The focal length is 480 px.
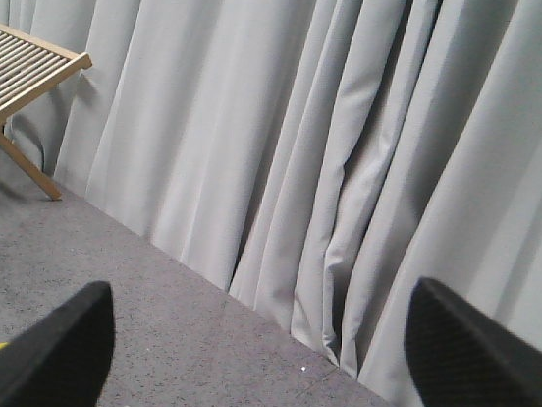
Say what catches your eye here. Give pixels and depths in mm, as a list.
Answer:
- curtain (344, 134): 606 mm

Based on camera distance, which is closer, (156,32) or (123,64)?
(156,32)

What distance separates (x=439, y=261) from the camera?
56.8 centimetres

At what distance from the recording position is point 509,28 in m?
0.511

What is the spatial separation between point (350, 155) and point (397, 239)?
0.389ft

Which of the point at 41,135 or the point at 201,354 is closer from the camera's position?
the point at 201,354

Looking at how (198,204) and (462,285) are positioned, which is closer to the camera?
(462,285)

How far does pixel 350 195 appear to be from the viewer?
23.68 inches

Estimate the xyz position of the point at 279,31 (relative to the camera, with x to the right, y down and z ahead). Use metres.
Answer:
(0.012, -0.245, 0.679)

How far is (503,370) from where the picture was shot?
0.257ft

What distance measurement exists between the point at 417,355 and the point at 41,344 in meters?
0.073

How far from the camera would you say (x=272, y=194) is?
0.684 meters

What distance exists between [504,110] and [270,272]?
0.366 meters

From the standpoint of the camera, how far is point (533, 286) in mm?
549

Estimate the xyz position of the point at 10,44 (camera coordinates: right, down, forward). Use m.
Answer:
(-0.507, -0.309, 0.929)

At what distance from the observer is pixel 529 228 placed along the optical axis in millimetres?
544

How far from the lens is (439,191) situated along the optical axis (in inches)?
21.91

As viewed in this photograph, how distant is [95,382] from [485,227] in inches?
21.36
